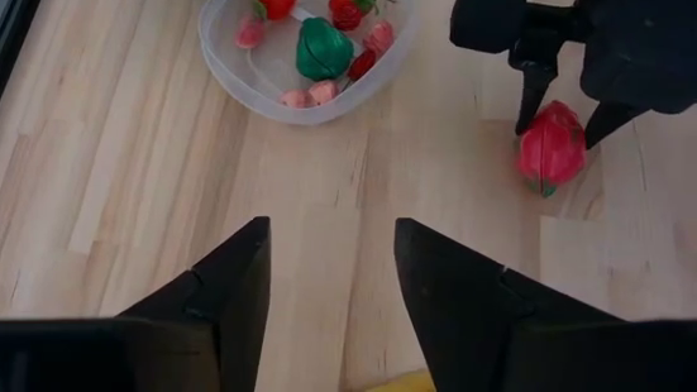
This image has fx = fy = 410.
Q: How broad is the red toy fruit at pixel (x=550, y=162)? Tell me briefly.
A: The real-world width of the red toy fruit at pixel (x=550, y=162) is close to 5.5 centimetres.
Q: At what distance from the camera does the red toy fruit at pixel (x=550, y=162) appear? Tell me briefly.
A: Along the camera's viewing axis, the red toy fruit at pixel (x=550, y=162) is 30.3 centimetres out.
